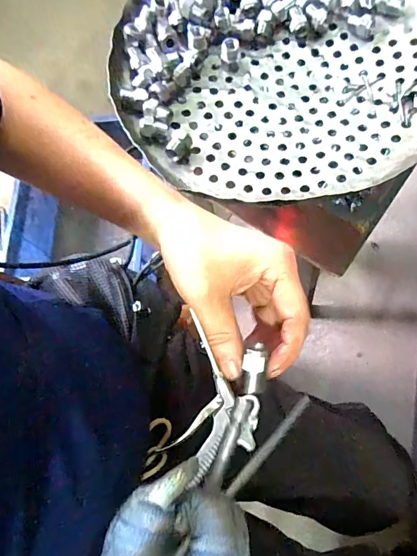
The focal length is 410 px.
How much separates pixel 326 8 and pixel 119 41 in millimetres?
250

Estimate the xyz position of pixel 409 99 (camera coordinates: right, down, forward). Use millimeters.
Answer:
(226, -197, 447)

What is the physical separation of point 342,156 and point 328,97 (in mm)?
93

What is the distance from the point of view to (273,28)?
0.52m

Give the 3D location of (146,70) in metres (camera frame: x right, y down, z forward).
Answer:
(-0.063, -0.228, 0.489)

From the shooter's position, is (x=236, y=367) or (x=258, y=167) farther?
(x=258, y=167)

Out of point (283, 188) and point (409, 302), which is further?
point (409, 302)

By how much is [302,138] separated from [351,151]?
57mm

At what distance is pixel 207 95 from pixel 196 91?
0.01 metres

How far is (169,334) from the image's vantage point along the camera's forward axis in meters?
0.49

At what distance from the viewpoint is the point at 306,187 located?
431 millimetres

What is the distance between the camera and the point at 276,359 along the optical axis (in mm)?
239

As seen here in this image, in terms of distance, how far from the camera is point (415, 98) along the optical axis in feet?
1.45

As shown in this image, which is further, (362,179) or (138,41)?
(138,41)

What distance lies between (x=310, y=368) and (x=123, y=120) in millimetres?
646

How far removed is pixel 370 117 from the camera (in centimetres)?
46.1

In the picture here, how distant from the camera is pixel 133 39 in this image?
50.2 centimetres

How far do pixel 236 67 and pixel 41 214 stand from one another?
723 mm

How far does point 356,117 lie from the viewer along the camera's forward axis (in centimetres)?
46.6

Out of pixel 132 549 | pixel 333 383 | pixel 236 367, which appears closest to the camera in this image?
pixel 132 549

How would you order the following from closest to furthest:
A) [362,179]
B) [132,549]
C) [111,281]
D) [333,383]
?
[132,549], [362,179], [111,281], [333,383]

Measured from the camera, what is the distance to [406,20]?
47.7cm

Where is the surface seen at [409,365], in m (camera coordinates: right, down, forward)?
(0.426, 0.184, 0.808)
